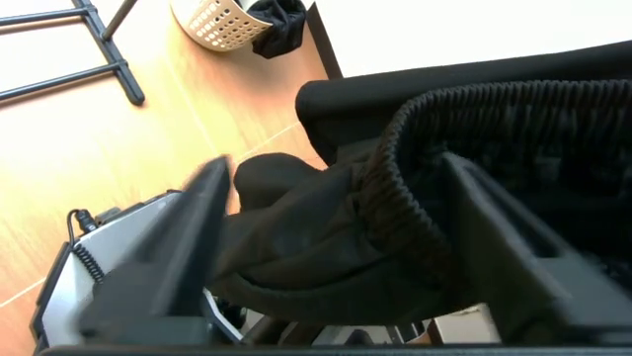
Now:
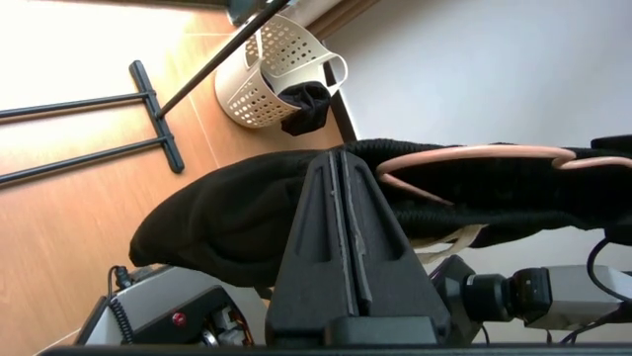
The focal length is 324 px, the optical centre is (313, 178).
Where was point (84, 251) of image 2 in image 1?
[42, 195]
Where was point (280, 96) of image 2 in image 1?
[249, 12]
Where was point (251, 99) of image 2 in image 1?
[214, 15]
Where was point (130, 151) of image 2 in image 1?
[78, 81]
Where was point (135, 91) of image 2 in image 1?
[71, 7]
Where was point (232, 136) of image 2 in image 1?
[198, 62]
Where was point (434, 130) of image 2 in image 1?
[421, 48]
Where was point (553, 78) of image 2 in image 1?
out of view
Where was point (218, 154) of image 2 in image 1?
[184, 83]
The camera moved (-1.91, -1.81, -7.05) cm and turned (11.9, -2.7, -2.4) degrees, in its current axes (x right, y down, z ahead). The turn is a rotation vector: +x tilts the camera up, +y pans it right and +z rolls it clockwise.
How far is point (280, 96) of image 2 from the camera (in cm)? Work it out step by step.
In image 1: (249, 12)
Lens distortion: small
Corrected for the turn = (249, 12) rotated by (-11.9, 2.7, 2.4) degrees = (274, 89)
Shift in y = 89 − 96 = -7 px, too small to triangulate
Estimated depth ≈ 136.2 cm
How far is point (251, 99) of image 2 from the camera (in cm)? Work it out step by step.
In image 1: (214, 15)
Lens distortion: small
Corrected for the turn = (214, 15) rotated by (-11.9, 2.7, 2.4) degrees = (242, 91)
Shift in x = 242 − 251 = -9 px, too small to triangulate
Estimated depth ≈ 118.3 cm
